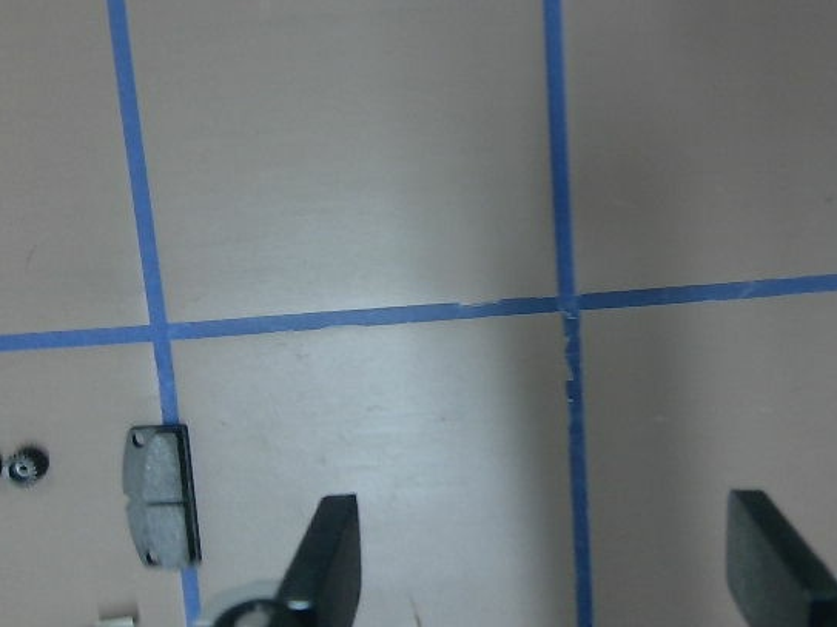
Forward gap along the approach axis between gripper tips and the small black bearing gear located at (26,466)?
Along where the gripper points, the separation between its tips and the small black bearing gear located at (26,466) is 24.9 cm.

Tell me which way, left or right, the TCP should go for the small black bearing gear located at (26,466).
Relative to the end effector, the small black bearing gear located at (26,466) falls on the left.

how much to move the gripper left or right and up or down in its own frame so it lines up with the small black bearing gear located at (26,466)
The in-plane displacement from the gripper axis to the small black bearing gear located at (26,466) amounts to 28.5 cm left and 9.3 cm down.

